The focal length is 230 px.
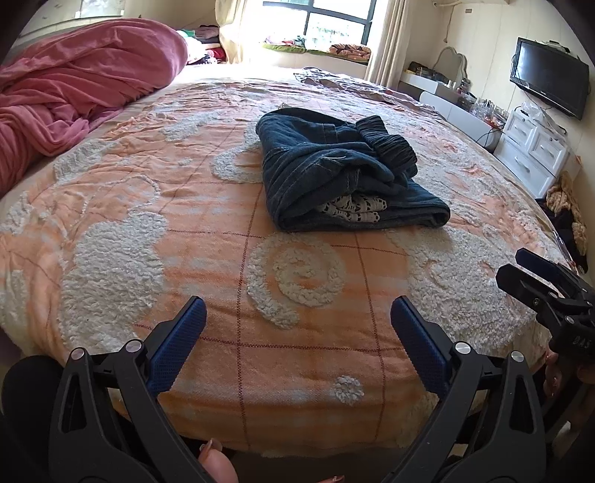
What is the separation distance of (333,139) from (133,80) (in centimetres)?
68.8

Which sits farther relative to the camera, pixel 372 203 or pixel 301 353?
pixel 372 203

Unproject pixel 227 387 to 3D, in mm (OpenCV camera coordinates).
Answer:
(-36, 77, 95)

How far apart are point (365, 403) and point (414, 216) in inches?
6.39

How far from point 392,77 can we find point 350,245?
9.812 feet

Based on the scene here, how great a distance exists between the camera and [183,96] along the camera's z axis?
1.664ft

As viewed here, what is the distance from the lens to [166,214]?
6.50 inches

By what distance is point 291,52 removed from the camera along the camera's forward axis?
2123 millimetres

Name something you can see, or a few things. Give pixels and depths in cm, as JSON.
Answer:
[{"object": "orange-and-white bedspread", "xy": [208, 237], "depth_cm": 15.3}]

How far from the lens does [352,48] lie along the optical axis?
2059 millimetres

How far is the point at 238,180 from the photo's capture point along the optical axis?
21.6cm

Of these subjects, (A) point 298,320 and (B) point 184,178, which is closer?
(A) point 298,320

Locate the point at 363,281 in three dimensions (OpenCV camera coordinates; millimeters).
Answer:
(44, 30, 144)

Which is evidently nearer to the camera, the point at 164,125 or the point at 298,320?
the point at 298,320

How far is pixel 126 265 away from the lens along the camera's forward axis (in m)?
0.123

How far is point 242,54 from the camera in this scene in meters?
1.857

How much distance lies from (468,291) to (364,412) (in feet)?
0.419

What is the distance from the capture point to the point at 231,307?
4.75 inches
